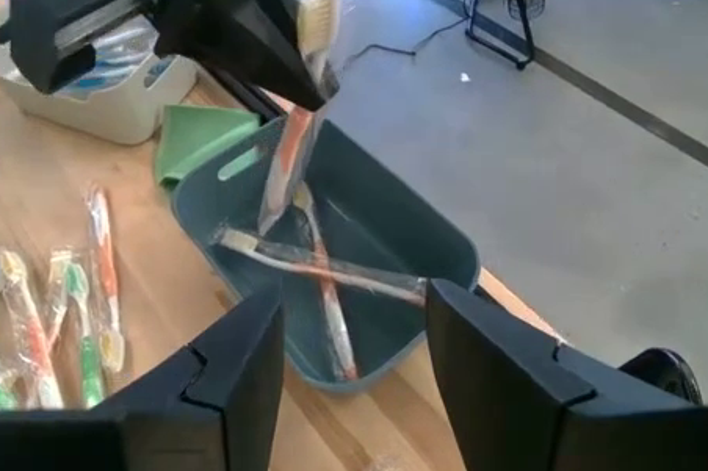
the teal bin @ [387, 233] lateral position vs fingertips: 0.047 metres right
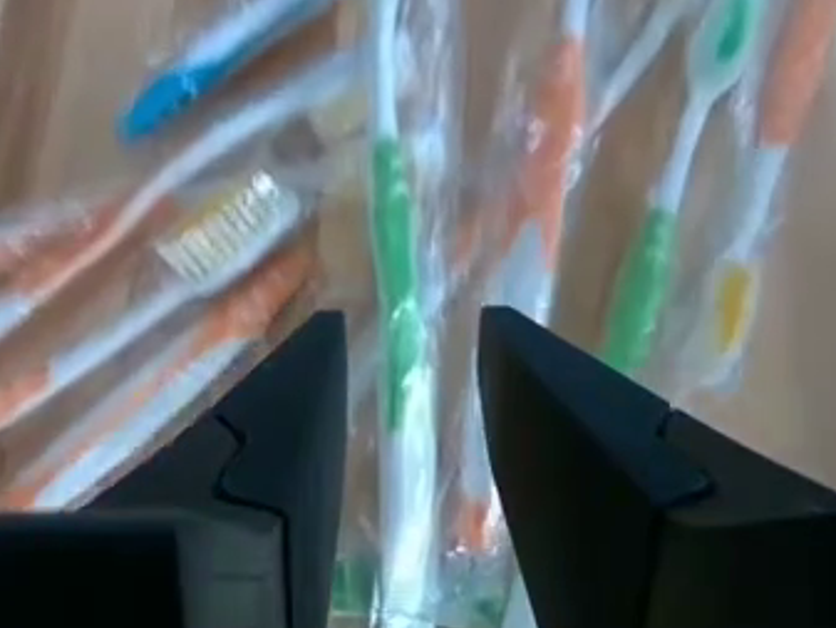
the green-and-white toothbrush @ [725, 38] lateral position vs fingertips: 0.085 metres right
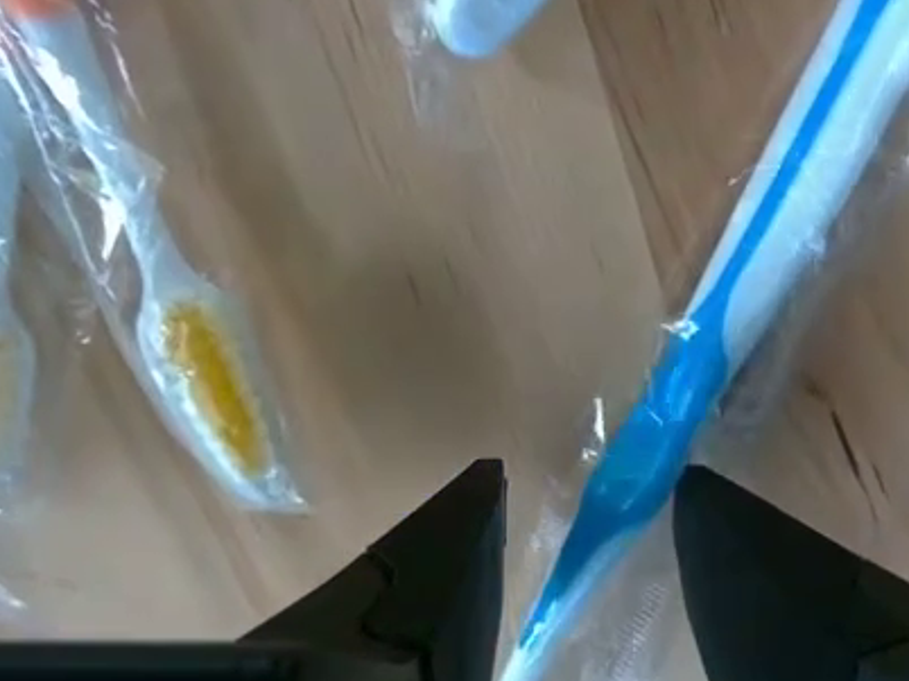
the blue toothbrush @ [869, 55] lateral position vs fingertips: 0.036 metres right
